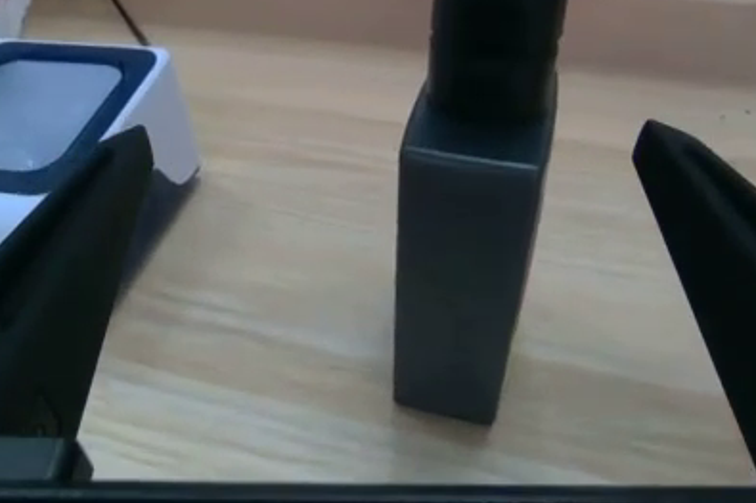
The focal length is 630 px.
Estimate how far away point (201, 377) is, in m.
0.22
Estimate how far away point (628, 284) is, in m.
0.25
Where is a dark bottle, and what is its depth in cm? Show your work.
Position in the image: (479, 247)
Endpoints: (399, 162), (543, 186)
Size in the image = √((543 - 399)² + (186 - 162)²) = 146 px
Real size ≈ 3.2 cm
Depth = focal length × real size / size in the image = 630 × 3.2 / 146 = 13.8 cm
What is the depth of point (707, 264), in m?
0.10
